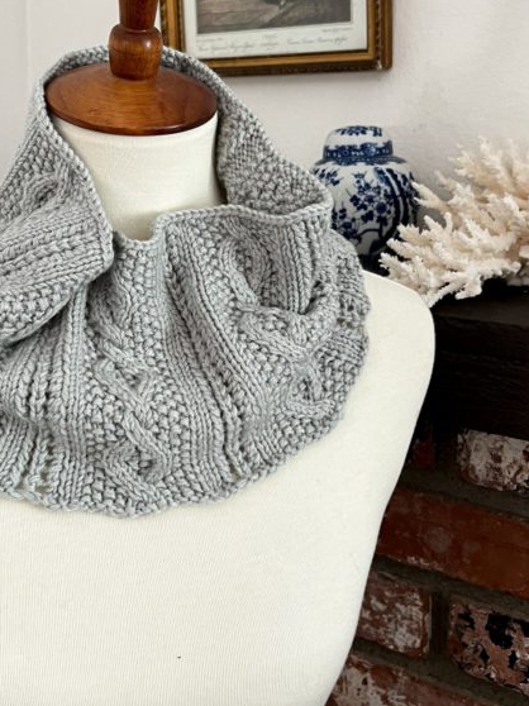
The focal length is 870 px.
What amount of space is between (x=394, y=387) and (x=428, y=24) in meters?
0.46

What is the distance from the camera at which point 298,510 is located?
1.83 feet

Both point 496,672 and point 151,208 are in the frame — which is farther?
point 496,672

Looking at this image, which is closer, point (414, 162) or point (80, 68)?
point (80, 68)

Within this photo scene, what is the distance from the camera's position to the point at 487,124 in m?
0.87

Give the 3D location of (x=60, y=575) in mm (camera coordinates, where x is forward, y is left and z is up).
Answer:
(518, 120, -129)

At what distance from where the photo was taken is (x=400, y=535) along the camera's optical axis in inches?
36.7

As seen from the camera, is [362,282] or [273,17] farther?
[273,17]

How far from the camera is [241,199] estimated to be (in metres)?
0.61

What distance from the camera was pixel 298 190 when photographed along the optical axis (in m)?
0.60

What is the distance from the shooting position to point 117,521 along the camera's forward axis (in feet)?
1.75

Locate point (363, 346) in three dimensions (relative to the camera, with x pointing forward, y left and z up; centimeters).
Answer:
(62, -7, 1)

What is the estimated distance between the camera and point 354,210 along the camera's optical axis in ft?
2.68

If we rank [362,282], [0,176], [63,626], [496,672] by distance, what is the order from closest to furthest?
[63,626], [362,282], [496,672], [0,176]

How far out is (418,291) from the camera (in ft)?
2.49

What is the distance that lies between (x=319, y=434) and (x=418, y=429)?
319 mm

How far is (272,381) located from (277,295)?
0.07m

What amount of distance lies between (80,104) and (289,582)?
332mm

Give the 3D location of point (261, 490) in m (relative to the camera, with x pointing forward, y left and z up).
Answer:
(0.56, 0.00, -0.08)

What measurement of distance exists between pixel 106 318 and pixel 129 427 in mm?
81

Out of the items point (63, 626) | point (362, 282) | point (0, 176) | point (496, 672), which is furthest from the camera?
point (0, 176)

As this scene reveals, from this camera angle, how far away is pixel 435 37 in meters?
0.88

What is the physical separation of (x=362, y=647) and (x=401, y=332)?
0.47 m
